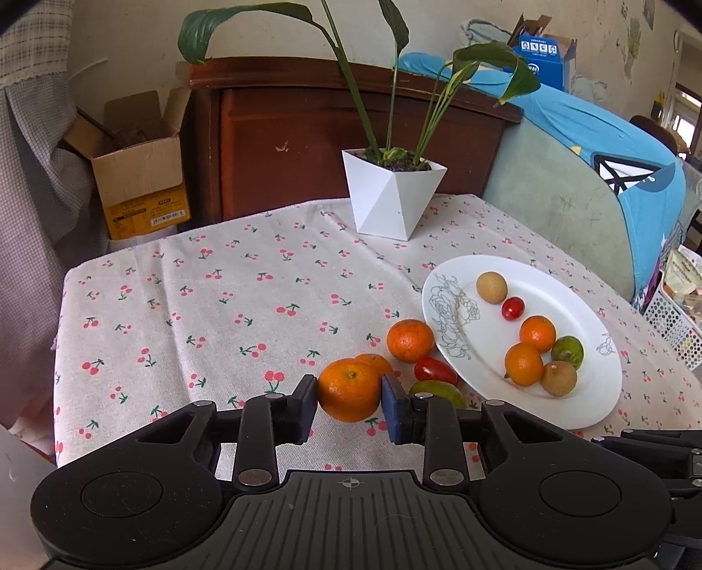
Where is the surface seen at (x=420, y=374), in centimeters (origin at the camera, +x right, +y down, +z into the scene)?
(4.4, 4.7, 20.7)

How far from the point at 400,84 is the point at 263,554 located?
397 mm

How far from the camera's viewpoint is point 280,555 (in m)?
0.040

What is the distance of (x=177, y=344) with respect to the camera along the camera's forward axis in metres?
0.203

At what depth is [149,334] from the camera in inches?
8.00

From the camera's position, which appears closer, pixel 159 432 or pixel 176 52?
pixel 159 432

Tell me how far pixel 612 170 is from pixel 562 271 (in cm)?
18.6

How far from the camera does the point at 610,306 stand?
323mm

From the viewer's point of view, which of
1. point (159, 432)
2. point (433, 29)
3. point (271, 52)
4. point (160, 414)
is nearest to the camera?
point (159, 432)

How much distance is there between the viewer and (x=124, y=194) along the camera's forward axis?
1.117ft

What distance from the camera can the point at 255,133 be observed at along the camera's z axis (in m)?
0.288

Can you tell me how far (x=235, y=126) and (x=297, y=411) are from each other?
28.4cm

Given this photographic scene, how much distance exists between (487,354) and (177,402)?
22.1 cm

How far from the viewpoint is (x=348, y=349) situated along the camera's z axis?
22.9 centimetres

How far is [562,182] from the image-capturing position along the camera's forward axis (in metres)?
0.421

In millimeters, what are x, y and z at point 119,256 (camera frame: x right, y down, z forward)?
(-229, -46, 262)

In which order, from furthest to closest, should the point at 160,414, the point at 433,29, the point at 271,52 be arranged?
the point at 433,29 → the point at 271,52 → the point at 160,414

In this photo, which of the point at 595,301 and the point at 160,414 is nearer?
the point at 160,414

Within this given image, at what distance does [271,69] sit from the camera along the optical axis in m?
0.237

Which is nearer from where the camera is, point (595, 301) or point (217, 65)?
point (217, 65)

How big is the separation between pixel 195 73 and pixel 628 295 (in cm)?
62.0

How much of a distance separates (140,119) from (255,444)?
709mm

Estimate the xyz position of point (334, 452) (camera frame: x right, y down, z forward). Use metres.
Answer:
(-0.010, 0.083, 0.169)
